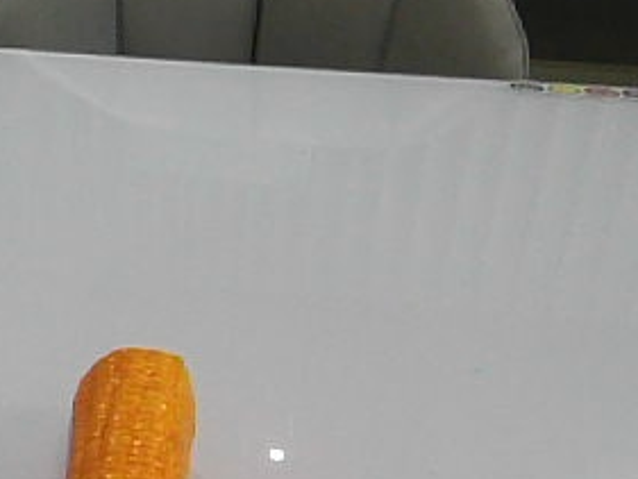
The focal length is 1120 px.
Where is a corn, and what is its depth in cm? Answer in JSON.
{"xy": [126, 446], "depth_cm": 35.1}
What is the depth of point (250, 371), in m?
0.48
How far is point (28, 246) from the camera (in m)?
0.58
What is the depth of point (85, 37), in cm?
101.5
